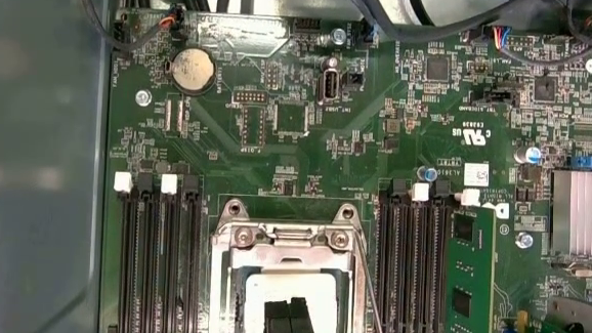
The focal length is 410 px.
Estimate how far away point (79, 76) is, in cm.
16.8
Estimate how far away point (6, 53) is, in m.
0.115
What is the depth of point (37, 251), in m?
0.138
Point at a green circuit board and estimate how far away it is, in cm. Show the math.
Pixel: (447, 107)
Opposite edges: (105, 198), (550, 205)
Span in pixels = sqrt((550 - 105)**2 + (205 - 198)**2) = 445 px
Real span ~ 22.4 cm
Distance from the camera = focal length * real span / span in pixels = 410 * 22.4 / 445 = 20.6 cm
